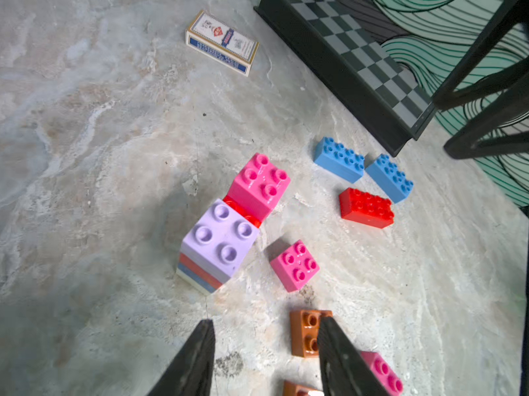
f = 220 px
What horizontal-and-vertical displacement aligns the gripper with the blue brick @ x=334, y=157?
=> 8.7 cm right; 0.8 cm up
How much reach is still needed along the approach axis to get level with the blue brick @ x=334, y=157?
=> around 21.1 cm
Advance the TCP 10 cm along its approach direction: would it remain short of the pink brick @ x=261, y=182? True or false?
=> false
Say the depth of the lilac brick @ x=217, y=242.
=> around 12.0 cm
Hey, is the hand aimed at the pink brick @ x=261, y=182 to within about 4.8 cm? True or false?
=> true
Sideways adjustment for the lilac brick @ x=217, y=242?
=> 2.6 cm left
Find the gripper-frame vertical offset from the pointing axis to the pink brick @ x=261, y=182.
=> 3.2 cm up
